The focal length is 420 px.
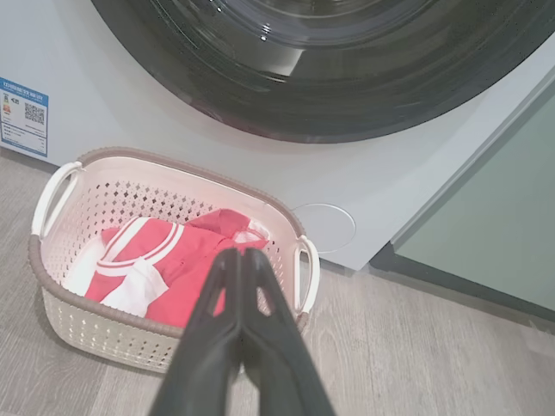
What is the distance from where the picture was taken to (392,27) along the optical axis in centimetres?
47.9

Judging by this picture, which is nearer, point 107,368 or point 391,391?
point 107,368

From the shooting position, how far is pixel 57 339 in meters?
0.50

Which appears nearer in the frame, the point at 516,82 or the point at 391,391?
the point at 516,82

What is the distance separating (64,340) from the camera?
50.0cm

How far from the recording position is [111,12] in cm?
45.1

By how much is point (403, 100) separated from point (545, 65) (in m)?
0.17

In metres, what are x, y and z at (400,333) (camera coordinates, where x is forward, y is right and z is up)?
(0.746, 0.218, -0.222)

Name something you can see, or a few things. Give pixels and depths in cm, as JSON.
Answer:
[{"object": "basket", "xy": [82, 326], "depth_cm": 42.5}]

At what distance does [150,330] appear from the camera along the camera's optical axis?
15.59 inches

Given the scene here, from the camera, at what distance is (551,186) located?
62.3cm

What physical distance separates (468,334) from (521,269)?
6.50 inches

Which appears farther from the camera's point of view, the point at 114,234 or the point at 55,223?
the point at 114,234

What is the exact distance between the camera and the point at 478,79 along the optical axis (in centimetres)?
46.3

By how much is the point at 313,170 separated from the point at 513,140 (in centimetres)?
26.3

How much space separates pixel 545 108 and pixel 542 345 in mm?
588

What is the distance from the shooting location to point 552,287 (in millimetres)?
778

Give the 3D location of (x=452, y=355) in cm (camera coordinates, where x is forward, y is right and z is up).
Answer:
(76.1, 31.6, -26.7)
